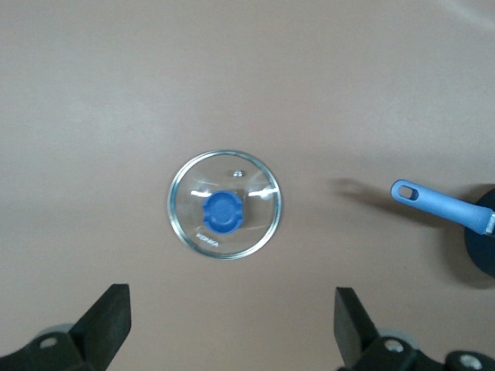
Checking: how far is the lid from my camera right now? Answer in inches. Answer in a sentence. -> I'd say 19.2 inches.
Measure the width of the lid from the image. Answer in inches. Answer in a sentence. -> I'd put it at 6.9 inches.
